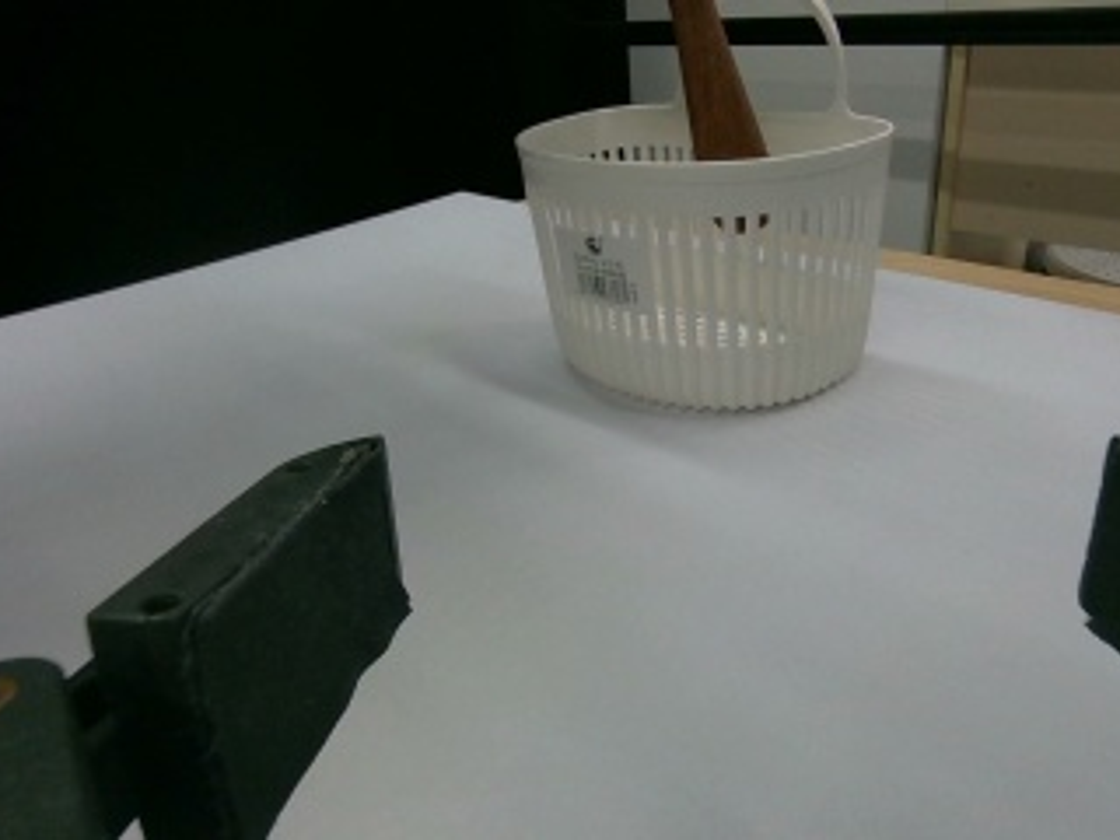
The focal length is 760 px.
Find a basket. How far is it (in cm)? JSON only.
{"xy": [712, 253], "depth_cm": 27.4}
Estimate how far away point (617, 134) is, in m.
0.379
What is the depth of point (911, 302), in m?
0.403
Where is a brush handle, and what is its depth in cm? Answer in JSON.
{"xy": [719, 113], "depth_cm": 31.7}
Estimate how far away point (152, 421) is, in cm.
33.7
